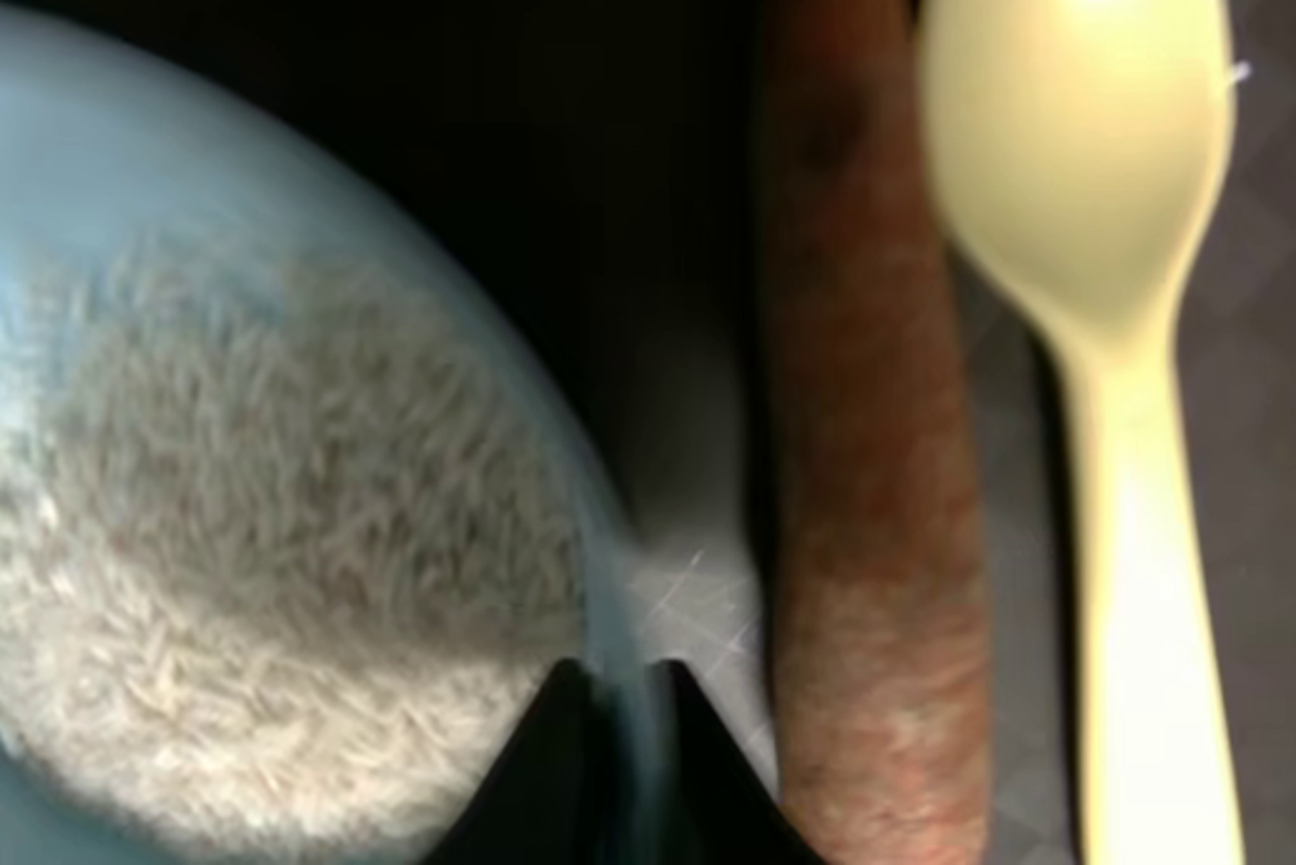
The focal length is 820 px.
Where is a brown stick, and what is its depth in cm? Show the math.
Position in the image: (881, 675)
Edges: (775, 416), (963, 411)
Span in pixels = sqrt((963 - 775)^2 + (416 - 411)^2) = 188 px
Real span: about 2.0 cm
Distance = focal length * real span / span in pixels = 820 * 2.0 / 188 = 8.7 cm
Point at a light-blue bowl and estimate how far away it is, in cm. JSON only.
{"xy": [6, 136], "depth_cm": 9.3}
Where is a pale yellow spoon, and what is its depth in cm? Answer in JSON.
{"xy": [1074, 48], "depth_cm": 8.4}
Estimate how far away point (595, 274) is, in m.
0.10
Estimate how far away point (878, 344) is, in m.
0.09
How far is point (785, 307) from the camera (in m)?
0.09
